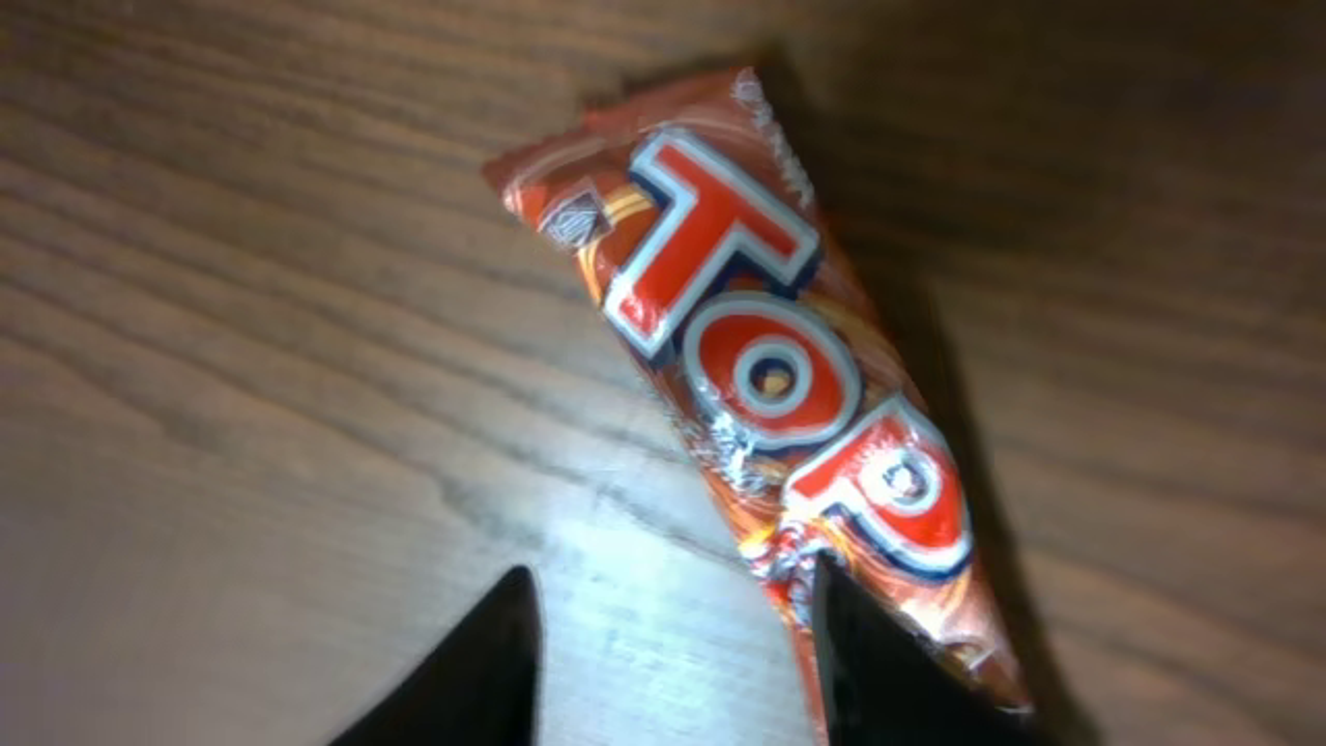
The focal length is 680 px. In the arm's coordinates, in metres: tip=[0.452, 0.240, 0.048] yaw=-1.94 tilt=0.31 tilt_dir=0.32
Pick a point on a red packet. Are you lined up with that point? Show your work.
Red packet: at (666, 193)
Spot straight below the gripper: (708, 483)
Gap right in the image ≈ -0.004 m
Gap up in the image ≈ 0.060 m
Image right, in the arm's axes = (cos(yaw), sin(yaw)) = (cos(-1.94), sin(-1.94)) = (-0.361, -0.933)
Image up, in the arm's axes = (-sin(yaw), cos(yaw)) = (0.933, -0.361)
Move = gap right × image right + gap up × image up = -0.004 × (-0.361, -0.933) + 0.060 × (0.933, -0.361) = (0.057, -0.018) m
Goal = tip + move = (0.452, 0.240) + (0.057, -0.018) = (0.509, 0.222) m
Length of the move = √(0.057² + (-0.018)²) = 0.060 m
Lined up (within 0.02 m)? 0.060 ≥ 0.02, so no
